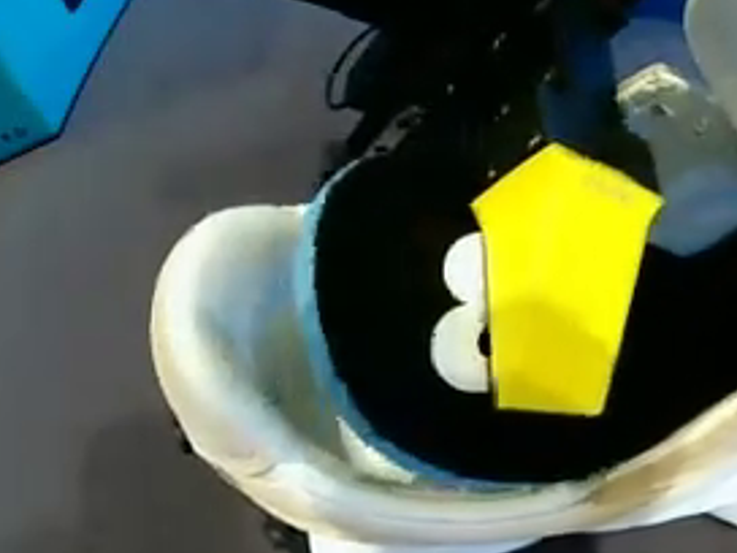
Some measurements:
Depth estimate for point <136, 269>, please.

It's about 0.259 m away.

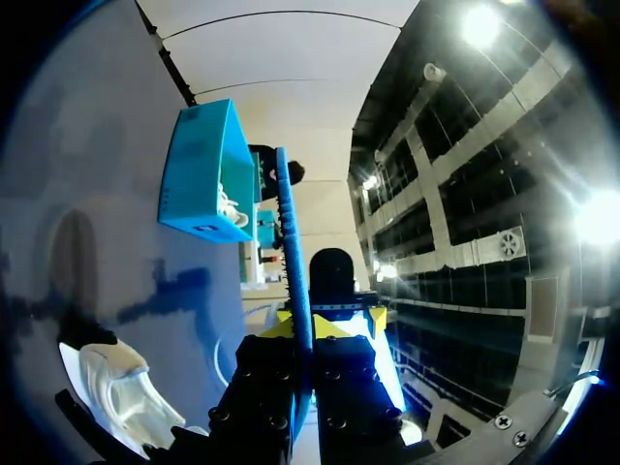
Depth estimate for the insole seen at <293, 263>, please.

It's about 0.087 m away.

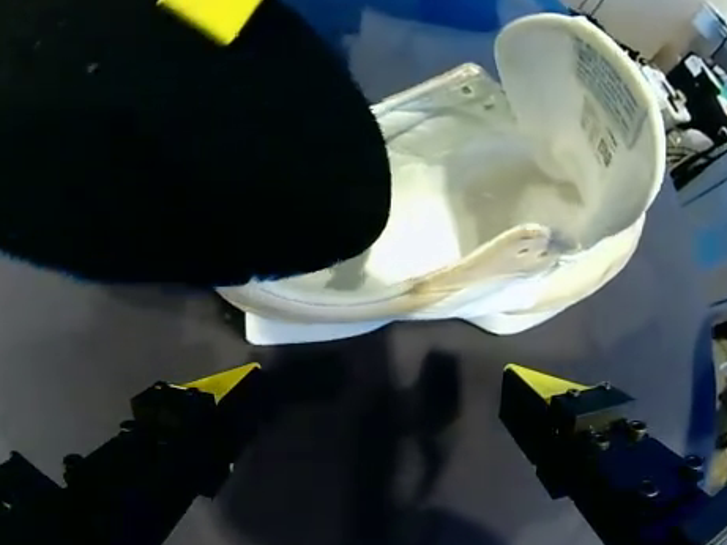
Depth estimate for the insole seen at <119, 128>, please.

It's about 0.043 m away.

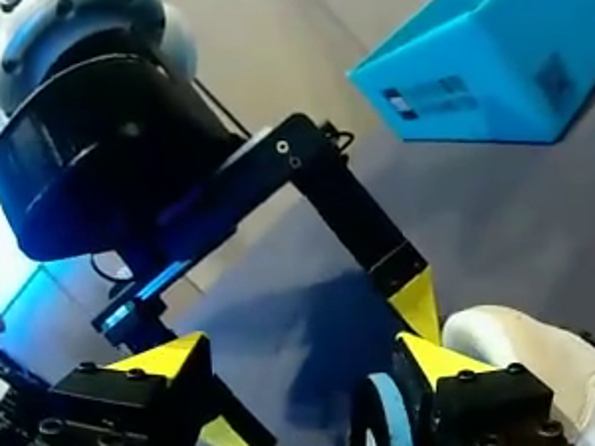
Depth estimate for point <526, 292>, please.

It's about 0.242 m away.

